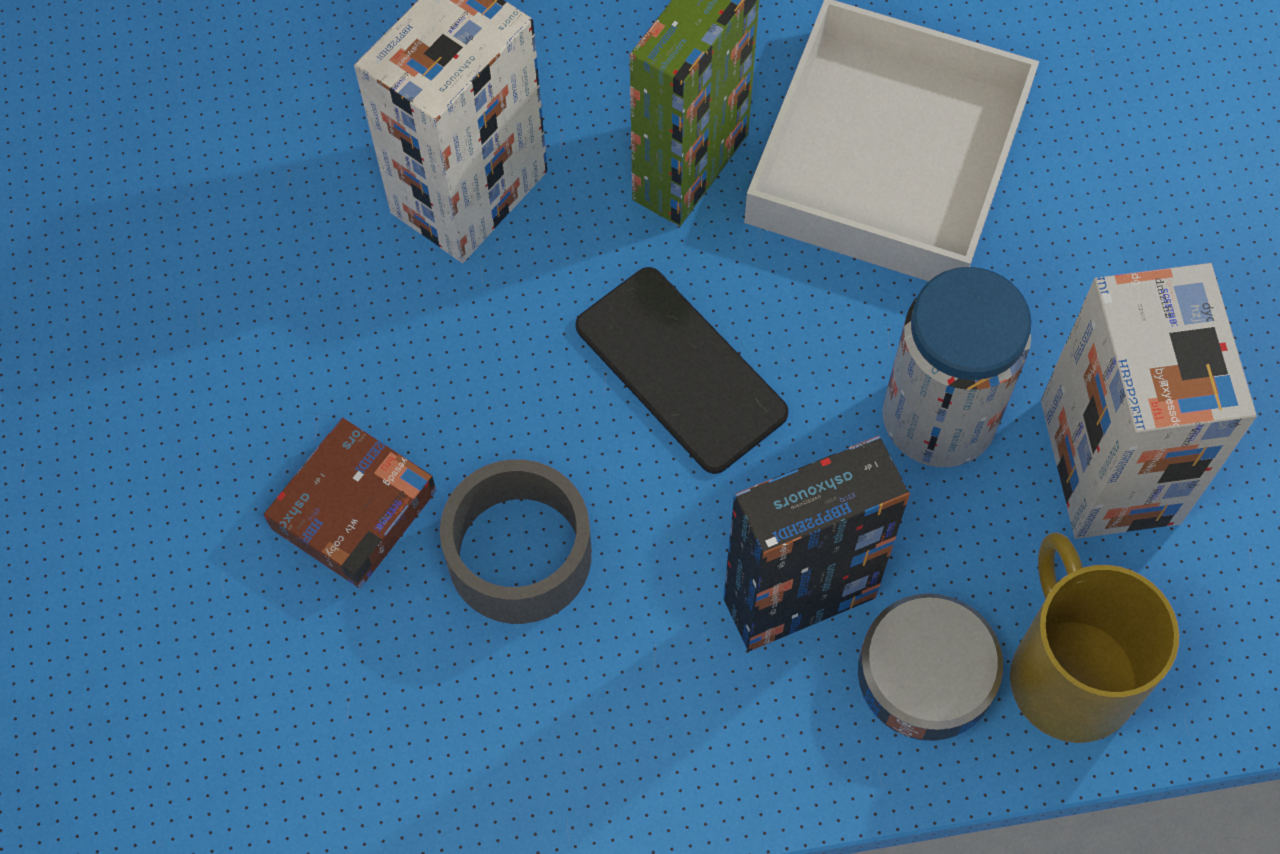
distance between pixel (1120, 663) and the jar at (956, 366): 0.23 m
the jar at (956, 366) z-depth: 1.12 m
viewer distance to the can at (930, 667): 1.16 m
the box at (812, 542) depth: 1.05 m
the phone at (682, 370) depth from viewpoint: 1.27 m
